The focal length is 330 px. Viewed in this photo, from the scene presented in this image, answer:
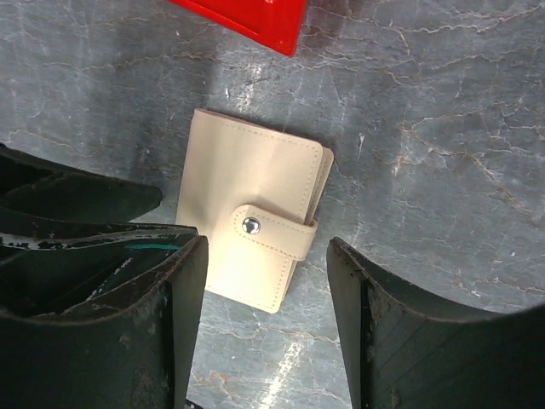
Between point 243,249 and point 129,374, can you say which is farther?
point 243,249

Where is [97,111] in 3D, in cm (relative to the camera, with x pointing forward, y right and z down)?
(20.7, -10.8, -5.9)

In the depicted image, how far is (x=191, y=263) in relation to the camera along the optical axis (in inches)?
4.63

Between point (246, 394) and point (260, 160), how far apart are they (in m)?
0.183

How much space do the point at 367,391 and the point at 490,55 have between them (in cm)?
15.5

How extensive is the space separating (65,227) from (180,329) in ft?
0.213

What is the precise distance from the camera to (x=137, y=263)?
0.158 metres

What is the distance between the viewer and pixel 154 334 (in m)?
0.080

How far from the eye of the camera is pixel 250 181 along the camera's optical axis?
0.178m

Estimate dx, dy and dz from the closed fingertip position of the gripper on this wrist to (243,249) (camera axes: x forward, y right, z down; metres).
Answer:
(0.040, -0.014, 0.007)

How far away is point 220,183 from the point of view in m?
0.183

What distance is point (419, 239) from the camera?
0.186 metres

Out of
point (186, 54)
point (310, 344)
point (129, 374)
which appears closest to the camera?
point (129, 374)

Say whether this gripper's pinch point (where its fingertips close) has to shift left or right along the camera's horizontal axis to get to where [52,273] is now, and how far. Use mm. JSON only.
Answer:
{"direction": "left", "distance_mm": 85}

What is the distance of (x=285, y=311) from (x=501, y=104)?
0.548 feet

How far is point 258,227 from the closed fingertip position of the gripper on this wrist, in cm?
3.3

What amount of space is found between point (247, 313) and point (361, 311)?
0.146m

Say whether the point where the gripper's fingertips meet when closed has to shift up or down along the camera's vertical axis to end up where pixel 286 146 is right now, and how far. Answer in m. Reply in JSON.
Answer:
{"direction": "up", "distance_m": 0.048}

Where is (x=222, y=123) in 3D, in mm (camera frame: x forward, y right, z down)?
(176, -26, -43)

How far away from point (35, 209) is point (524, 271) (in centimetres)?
25.5

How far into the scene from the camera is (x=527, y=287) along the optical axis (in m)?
0.180

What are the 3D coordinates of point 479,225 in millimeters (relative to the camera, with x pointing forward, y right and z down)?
(176, 111, 10)

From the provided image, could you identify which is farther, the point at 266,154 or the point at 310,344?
the point at 310,344

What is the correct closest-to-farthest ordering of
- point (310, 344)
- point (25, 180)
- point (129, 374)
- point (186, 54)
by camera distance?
point (129, 374) < point (25, 180) < point (186, 54) < point (310, 344)

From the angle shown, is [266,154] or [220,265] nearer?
[266,154]

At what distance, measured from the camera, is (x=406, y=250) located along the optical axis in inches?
7.45

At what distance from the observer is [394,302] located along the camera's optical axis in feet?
0.256
